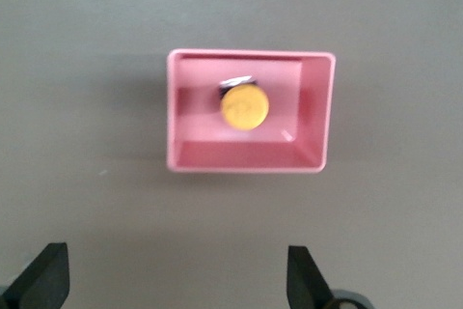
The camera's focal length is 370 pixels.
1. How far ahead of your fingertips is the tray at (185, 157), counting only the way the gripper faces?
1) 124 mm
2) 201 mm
2) 201 mm
